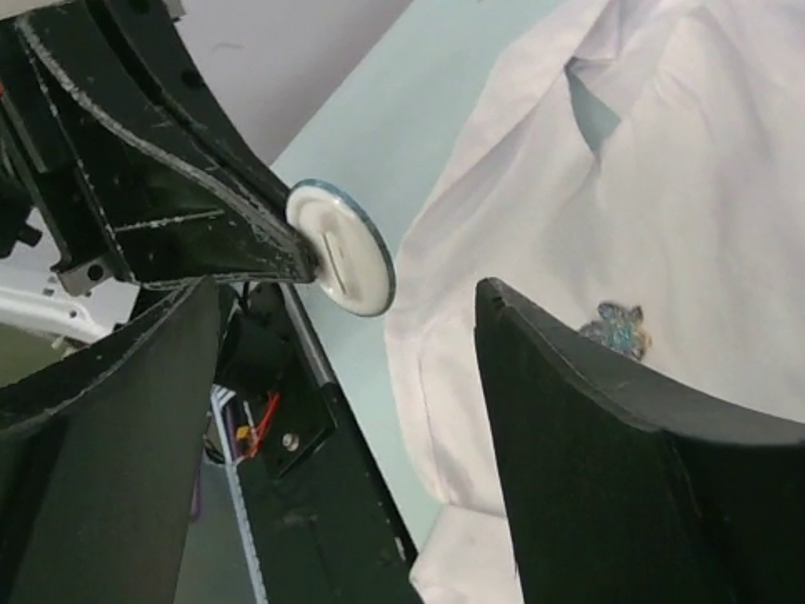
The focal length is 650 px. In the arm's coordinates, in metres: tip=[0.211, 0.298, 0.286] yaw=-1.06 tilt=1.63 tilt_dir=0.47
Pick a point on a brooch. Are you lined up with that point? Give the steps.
Brooch: pixel (340, 247)
Going straight down, the gripper lands at: (730, 548)
Offset right in the picture ≈ -0.012 m
Offset up in the picture ≈ 0.026 m
Picture right, in the arm's axes = (cos(yaw), sin(yaw)) = (cos(-1.06), sin(-1.06)) = (0.489, -0.872)
Picture up, in the arm's axes = (-sin(yaw), cos(yaw)) = (0.872, 0.489)
Move = offset right × picture right + offset up × picture up = -0.012 × (0.489, -0.872) + 0.026 × (0.872, 0.489) = (0.017, 0.023) m
Target = tip + move = (0.211, 0.298) + (0.017, 0.023) = (0.228, 0.321) m
Length of the move = √(0.017² + 0.023²) = 0.029 m
Lined up (within 0.02 m)? 0.029 ≥ 0.02, so no
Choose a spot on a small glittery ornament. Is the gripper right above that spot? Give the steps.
Small glittery ornament: pixel (620, 329)
Going straight down, the gripper lands at: (730, 548)
Offset right in the picture ≈ -0.015 m
Offset up in the picture ≈ 0.121 m
Picture right, in the arm's axes = (cos(yaw), sin(yaw)) = (cos(-1.06), sin(-1.06)) = (0.489, -0.872)
Picture up, in the arm's axes = (-sin(yaw), cos(yaw)) = (0.872, 0.489)
Move = offset right × picture right + offset up × picture up = -0.015 × (0.489, -0.872) + 0.121 × (0.872, 0.489) = (0.098, 0.072) m
Target = tip + move = (0.211, 0.298) + (0.098, 0.072) = (0.309, 0.370) m
Length of the move = √(0.098² + 0.072²) = 0.122 m
Lined up (within 0.02 m)? 0.122 ≥ 0.02, so no
